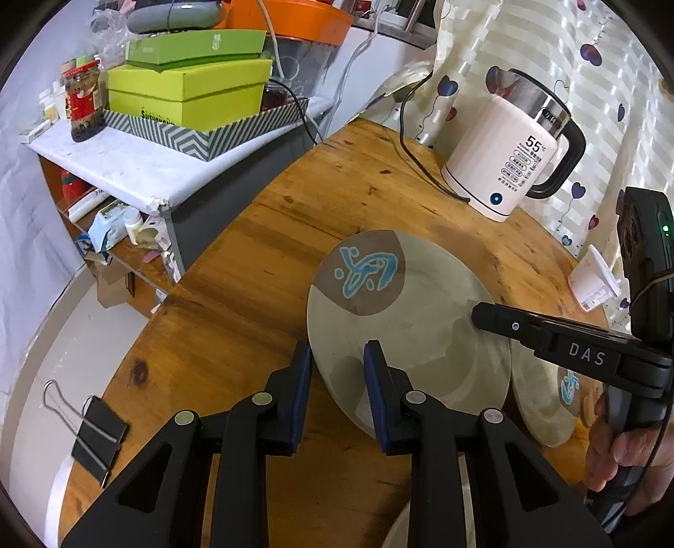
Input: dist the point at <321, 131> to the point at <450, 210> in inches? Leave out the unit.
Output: 15.2
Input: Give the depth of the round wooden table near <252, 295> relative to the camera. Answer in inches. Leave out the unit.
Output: 6.5
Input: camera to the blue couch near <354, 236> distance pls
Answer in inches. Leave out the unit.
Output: not in the image
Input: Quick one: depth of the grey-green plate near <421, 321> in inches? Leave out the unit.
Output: 6.7
